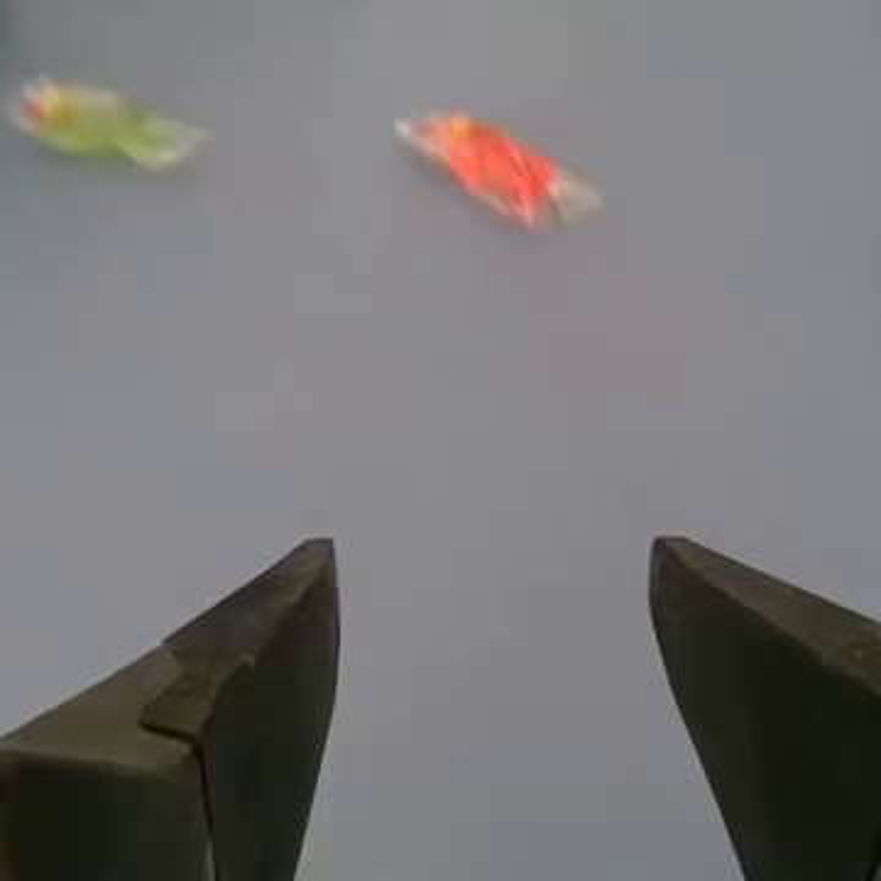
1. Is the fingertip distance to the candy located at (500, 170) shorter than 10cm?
No.
